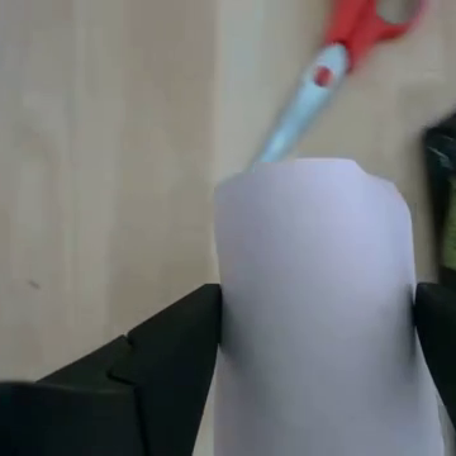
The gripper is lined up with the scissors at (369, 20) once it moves 1.6 in to the right and 3.4 in up.
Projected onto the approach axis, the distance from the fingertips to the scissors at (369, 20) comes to 6.5 in.
